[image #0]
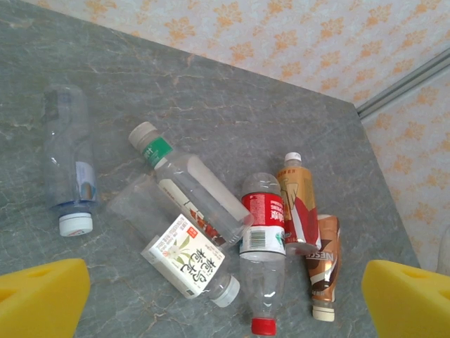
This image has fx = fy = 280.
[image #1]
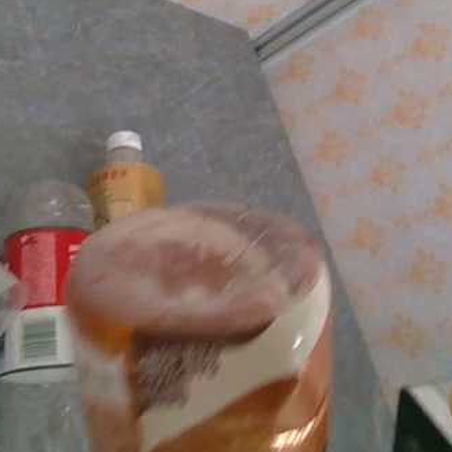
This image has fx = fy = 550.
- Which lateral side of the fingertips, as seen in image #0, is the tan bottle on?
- Right.
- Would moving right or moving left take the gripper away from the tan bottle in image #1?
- Right.
